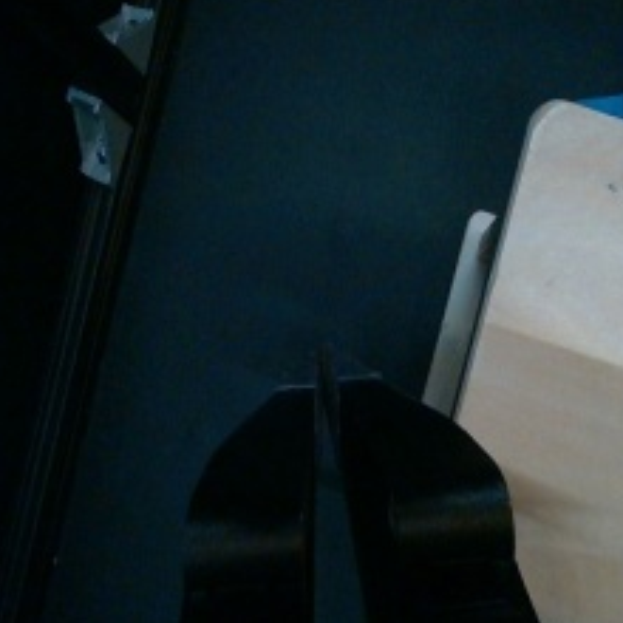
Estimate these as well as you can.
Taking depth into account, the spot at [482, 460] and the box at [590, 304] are 57 mm apart.
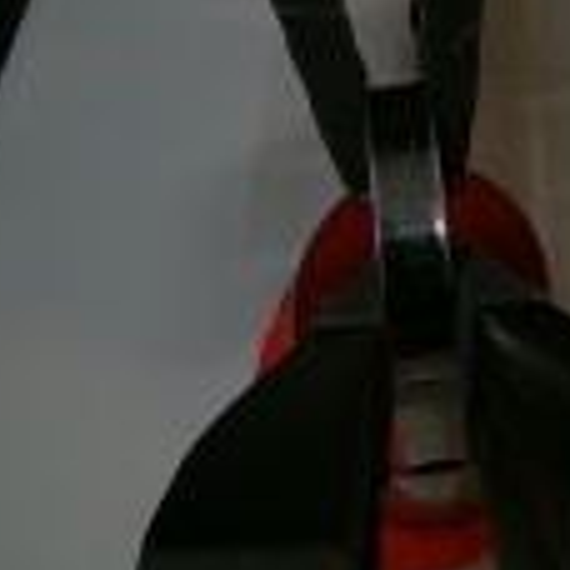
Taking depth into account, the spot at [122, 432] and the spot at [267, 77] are 85 mm apart.
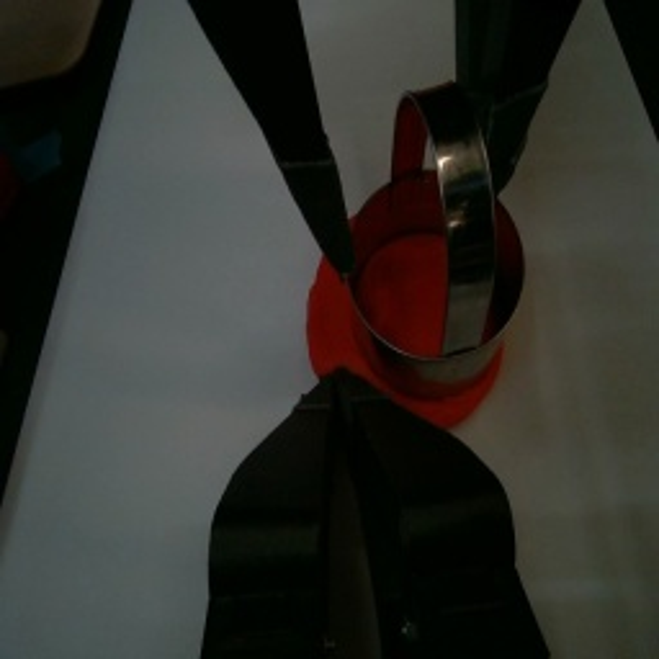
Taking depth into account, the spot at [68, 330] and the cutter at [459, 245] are 156 mm apart.
